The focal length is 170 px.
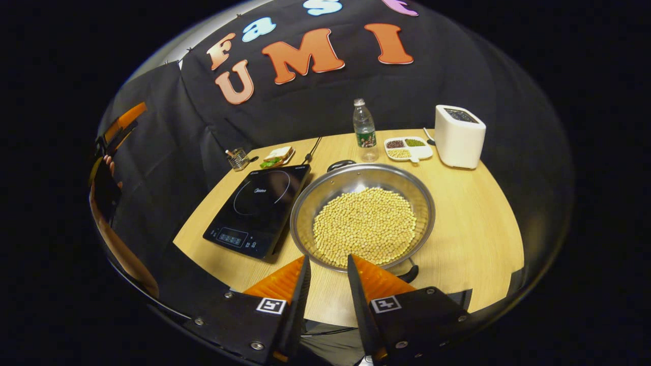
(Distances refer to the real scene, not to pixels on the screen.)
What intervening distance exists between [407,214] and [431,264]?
0.12 m

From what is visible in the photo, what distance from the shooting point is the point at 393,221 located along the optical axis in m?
0.28

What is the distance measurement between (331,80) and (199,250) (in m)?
0.92

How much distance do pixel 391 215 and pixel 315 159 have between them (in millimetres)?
412

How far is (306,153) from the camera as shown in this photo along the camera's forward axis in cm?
67.8

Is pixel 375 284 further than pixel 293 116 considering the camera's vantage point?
No

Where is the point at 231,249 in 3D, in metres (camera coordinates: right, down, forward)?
(-0.198, 0.149, 0.276)

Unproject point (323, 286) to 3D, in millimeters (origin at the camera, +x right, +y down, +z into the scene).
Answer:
(-4, 190, 227)

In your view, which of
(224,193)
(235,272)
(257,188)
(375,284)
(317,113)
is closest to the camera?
(375,284)

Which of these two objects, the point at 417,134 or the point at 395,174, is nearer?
the point at 395,174

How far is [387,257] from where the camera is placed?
0.755 ft

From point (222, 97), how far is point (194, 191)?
2.404 ft

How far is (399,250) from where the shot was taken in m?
0.23

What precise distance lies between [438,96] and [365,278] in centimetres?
85.3

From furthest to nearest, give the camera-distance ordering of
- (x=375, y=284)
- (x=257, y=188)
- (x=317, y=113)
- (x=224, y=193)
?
(x=317, y=113)
(x=224, y=193)
(x=257, y=188)
(x=375, y=284)

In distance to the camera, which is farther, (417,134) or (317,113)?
(317,113)

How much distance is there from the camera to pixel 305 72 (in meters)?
0.58

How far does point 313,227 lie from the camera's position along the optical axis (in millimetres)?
320

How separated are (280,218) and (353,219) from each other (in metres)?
0.15

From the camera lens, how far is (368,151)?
48.1 cm

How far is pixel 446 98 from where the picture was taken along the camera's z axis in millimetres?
501

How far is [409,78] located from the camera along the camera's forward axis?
506 millimetres

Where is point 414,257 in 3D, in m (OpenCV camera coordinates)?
(0.151, 0.138, 0.226)
